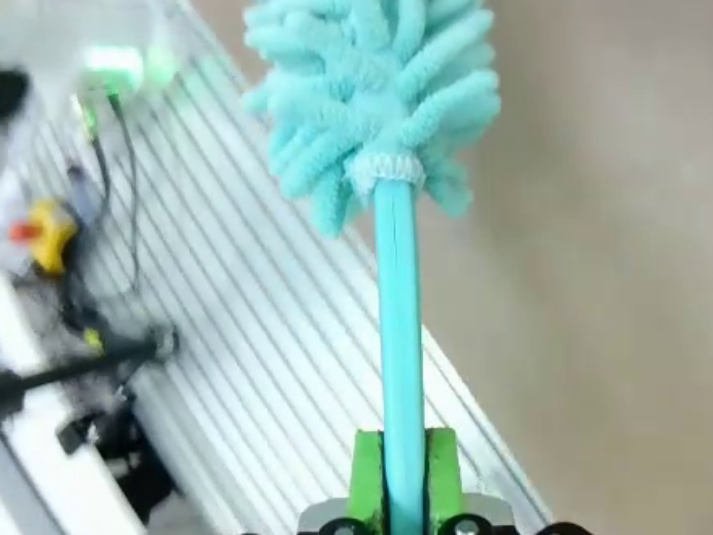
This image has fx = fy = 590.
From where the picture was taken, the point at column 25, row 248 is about 32 inches away.
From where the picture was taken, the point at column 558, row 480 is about 15 inches away.
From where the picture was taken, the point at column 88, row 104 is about 26 inches away.
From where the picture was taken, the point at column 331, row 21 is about 6 inches away.
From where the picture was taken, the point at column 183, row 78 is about 26 inches away.
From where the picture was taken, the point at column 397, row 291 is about 5 inches away.
